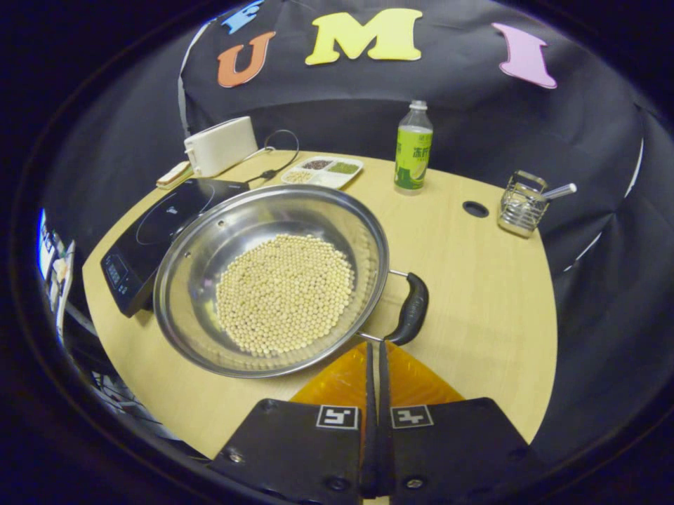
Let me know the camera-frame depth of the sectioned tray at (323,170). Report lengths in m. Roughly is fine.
Roughly 0.48 metres from the viewpoint.

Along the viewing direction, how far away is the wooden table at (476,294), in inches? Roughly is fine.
10 inches from the camera.

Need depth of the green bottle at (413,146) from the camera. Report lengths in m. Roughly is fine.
0.33 metres from the camera.

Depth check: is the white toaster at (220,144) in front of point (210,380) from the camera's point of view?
No.

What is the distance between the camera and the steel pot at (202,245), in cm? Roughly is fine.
It's 26 centimetres away.

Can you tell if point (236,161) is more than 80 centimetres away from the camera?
No.

